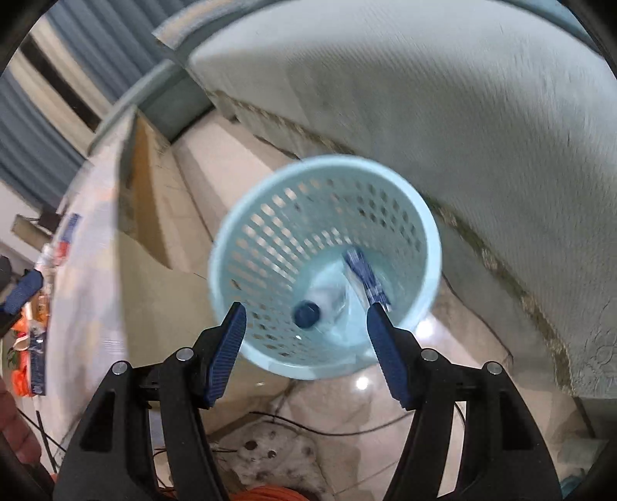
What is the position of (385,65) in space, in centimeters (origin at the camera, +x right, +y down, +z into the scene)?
(7.2, -17.4, 16.5)

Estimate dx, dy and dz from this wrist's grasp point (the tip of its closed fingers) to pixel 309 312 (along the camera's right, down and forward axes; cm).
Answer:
(0.1, 7.3, 28.0)

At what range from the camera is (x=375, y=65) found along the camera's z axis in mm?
175

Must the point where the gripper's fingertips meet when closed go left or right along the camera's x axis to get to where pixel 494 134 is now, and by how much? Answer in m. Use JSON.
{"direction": "right", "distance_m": 0.146}

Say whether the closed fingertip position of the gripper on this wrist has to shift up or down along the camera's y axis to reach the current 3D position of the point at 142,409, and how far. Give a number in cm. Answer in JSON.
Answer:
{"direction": "down", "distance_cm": 1.9}

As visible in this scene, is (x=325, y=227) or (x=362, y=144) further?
(x=325, y=227)

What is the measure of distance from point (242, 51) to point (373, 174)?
36.1cm

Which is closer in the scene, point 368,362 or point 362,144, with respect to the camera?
point 368,362

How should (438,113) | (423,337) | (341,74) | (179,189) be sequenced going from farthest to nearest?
(179,189) → (423,337) → (341,74) → (438,113)

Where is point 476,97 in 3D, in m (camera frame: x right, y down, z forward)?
(0.127, -0.116, 0.118)

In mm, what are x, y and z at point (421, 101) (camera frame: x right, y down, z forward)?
(103, -137, 170)

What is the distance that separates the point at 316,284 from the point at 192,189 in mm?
677

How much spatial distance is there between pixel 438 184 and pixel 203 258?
42.2cm

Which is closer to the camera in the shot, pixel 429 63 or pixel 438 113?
pixel 429 63

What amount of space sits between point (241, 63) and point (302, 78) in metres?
0.213

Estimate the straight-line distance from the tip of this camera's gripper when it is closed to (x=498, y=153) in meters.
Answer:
0.195

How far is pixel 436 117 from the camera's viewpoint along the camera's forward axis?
0.170 m

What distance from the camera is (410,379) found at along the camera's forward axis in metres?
0.066

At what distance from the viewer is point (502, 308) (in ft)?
0.888

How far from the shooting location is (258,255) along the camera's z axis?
0.363 metres

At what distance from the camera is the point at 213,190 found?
781 millimetres

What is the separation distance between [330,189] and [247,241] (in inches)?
5.63

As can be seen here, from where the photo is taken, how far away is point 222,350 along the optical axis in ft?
0.267

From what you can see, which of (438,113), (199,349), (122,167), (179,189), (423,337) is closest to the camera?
(199,349)

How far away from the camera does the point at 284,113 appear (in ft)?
1.442

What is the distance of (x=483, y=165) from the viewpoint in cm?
16.3

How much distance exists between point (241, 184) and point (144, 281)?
2.007 feet
